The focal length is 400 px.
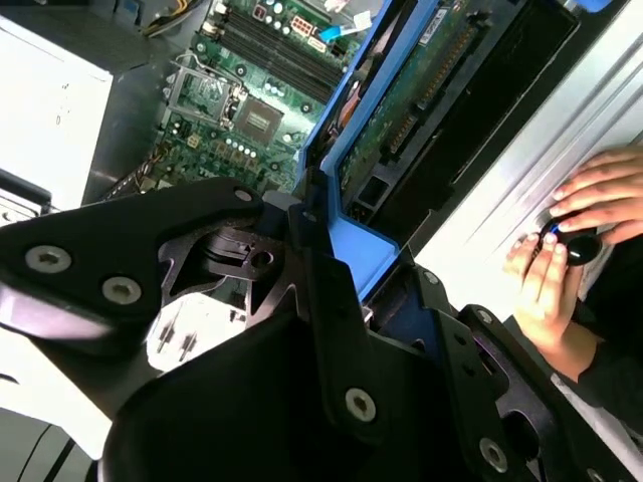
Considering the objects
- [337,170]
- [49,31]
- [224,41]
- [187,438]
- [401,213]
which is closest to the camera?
[187,438]

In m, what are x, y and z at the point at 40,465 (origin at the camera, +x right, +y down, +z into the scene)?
(-0.777, 0.630, 1.094)

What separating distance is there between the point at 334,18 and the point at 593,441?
1.281 ft

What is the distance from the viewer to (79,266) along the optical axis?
6.7cm

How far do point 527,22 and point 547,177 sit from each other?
413 mm

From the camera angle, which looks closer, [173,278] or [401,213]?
[173,278]

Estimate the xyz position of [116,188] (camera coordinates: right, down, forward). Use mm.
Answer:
(-203, -51, 393)

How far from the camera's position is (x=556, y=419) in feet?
0.296

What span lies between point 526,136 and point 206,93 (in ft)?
1.155

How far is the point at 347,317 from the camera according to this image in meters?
0.083

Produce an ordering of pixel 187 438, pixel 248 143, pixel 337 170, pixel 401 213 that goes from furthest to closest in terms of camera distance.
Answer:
pixel 248 143, pixel 337 170, pixel 401 213, pixel 187 438

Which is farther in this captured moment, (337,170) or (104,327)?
(337,170)

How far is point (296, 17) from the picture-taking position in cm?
36.3

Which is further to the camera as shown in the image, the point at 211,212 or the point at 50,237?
the point at 211,212

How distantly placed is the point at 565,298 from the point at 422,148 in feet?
1.504

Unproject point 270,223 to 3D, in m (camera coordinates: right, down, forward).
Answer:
(-0.014, -0.005, 0.116)

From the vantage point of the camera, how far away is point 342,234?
132mm

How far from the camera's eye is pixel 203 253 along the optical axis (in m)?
0.104

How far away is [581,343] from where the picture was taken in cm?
53.9

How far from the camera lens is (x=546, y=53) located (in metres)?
0.110

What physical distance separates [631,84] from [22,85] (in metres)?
0.551

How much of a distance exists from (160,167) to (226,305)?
19.9cm

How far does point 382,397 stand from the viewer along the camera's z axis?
69mm
